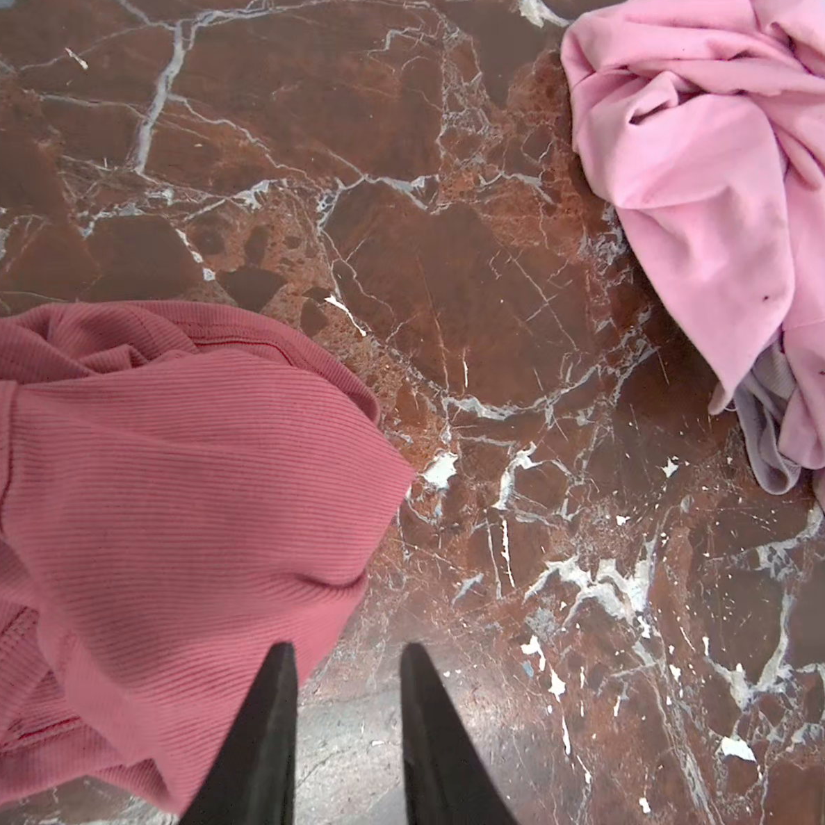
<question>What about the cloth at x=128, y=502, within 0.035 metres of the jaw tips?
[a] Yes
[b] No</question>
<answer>b</answer>
